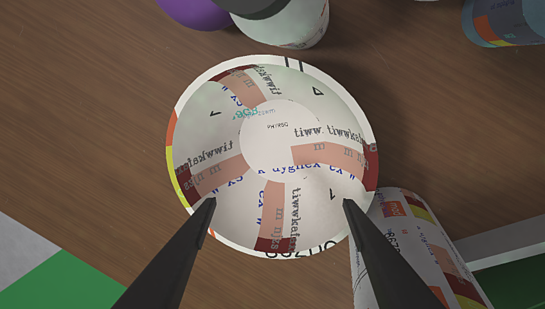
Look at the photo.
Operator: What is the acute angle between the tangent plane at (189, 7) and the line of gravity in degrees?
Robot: 41
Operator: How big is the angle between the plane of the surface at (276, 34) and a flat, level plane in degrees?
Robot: 72
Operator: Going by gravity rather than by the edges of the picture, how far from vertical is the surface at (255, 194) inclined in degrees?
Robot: 37
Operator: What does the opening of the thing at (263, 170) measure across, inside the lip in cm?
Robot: 12.3
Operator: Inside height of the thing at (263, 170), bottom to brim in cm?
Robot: 5.7
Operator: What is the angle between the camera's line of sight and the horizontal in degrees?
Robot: 67
